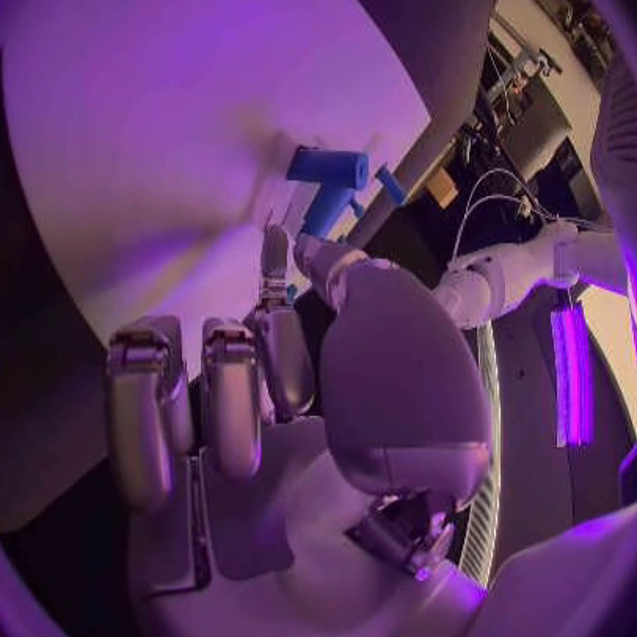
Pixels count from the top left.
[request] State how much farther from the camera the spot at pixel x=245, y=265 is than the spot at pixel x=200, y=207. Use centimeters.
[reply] Around 8.5 centimeters, I think.
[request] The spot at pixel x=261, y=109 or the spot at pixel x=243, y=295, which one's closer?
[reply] Should be the spot at pixel x=261, y=109.
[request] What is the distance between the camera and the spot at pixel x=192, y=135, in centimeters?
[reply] Maybe 5.9 centimeters.
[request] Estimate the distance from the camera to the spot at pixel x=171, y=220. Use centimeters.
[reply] The camera is 8.1 centimeters from the spot at pixel x=171, y=220.
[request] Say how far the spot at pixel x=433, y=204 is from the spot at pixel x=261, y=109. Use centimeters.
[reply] It comes to 297.8 centimeters.
